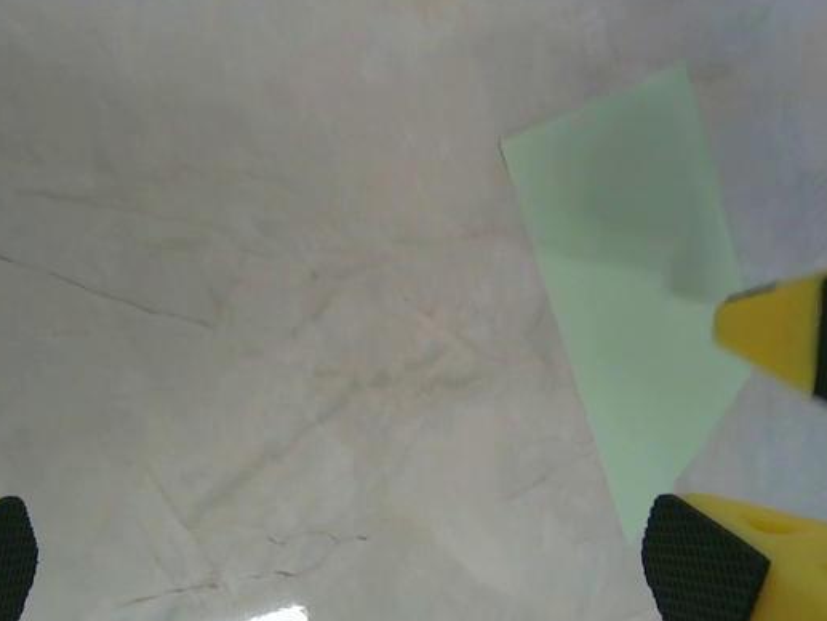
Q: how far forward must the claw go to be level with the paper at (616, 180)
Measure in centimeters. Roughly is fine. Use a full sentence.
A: The fingertips would draw even with the paper after a forward move of 23 cm.
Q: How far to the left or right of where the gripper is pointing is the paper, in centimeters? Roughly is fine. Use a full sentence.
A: To be in line with the paper, the fingertips should slide 14 cm right.
